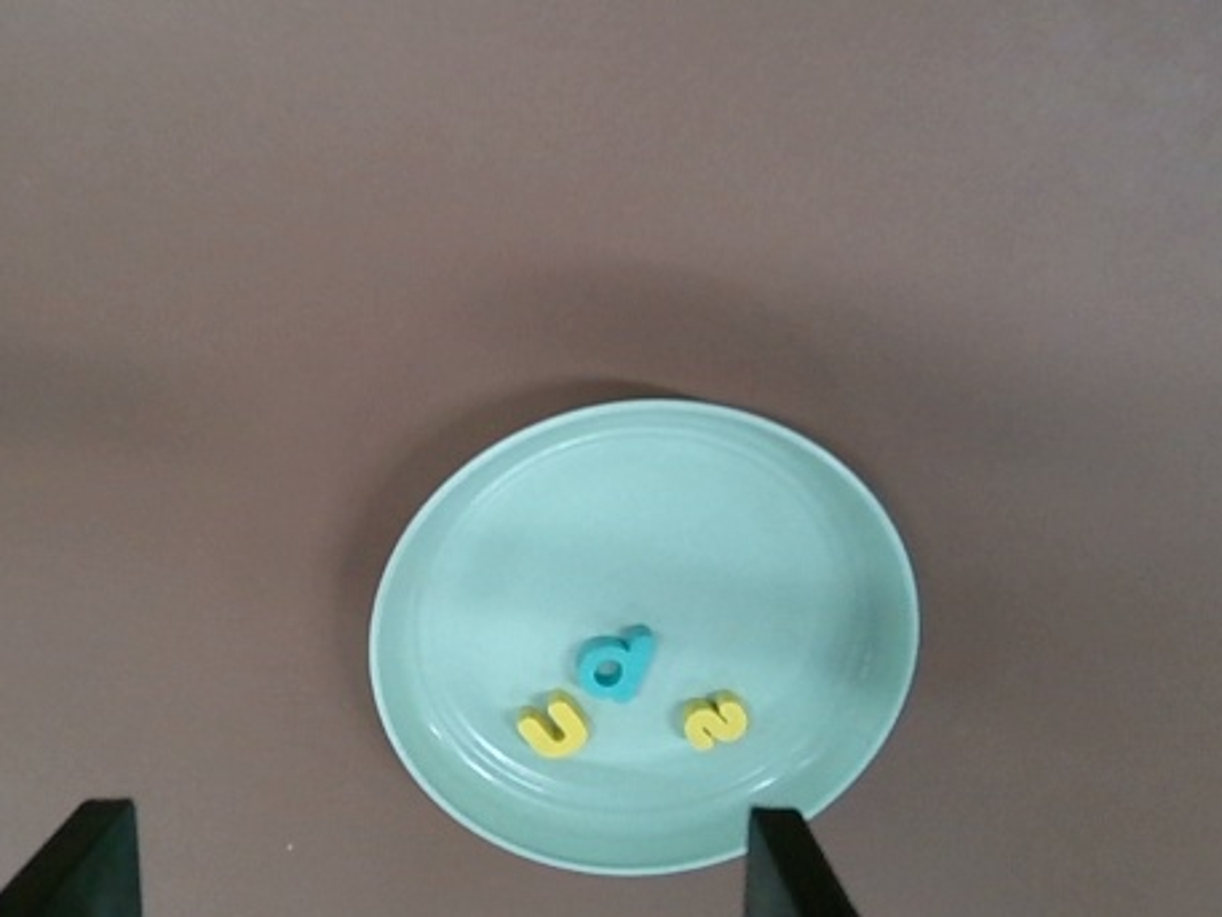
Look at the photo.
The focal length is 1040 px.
### how wide the blue plate @ [693, 522] is? (in millimetres) Answer in JSON.
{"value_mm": 196}

